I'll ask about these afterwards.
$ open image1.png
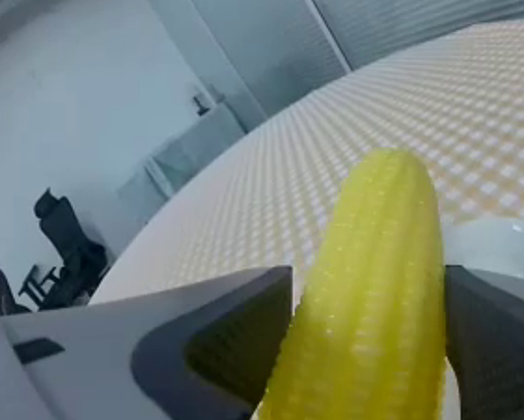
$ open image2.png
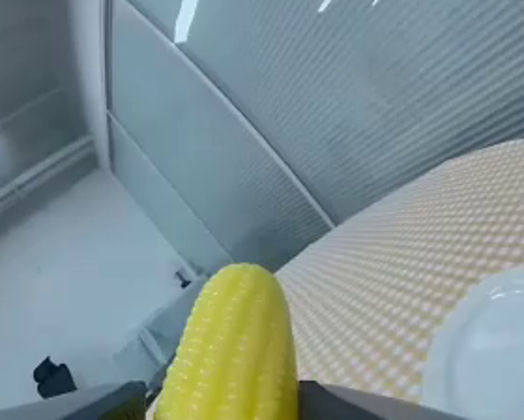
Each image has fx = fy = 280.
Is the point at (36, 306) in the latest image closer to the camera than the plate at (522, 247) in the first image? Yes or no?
No
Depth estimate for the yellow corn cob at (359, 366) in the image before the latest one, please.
7.2 cm
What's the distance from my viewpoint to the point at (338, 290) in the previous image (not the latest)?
8.6 cm
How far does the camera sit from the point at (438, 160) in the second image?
77.6 cm
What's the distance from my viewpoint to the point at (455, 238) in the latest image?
37.9 cm
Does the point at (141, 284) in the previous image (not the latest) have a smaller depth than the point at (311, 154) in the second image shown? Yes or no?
Yes
